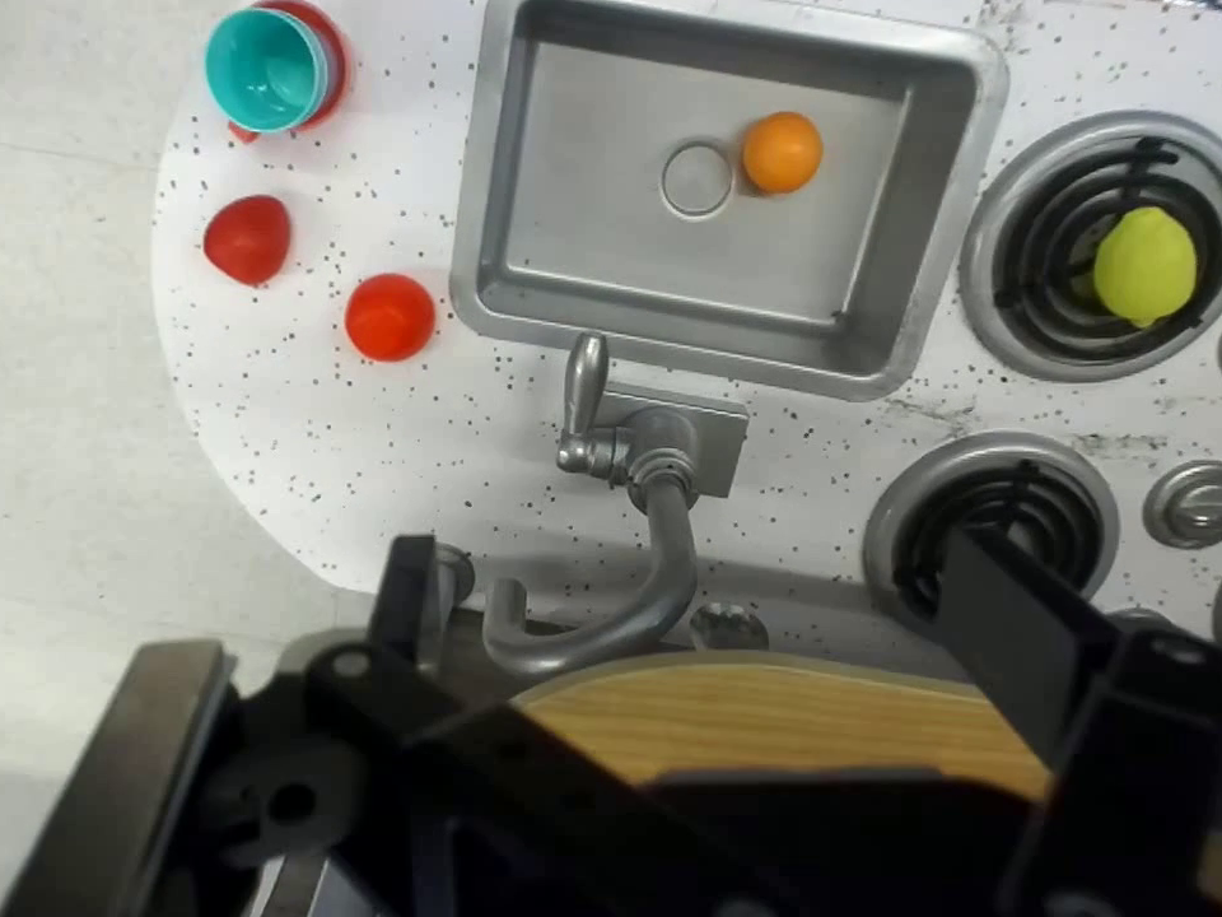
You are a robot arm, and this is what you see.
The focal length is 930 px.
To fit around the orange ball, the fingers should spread 41 mm.
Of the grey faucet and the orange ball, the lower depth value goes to the grey faucet.
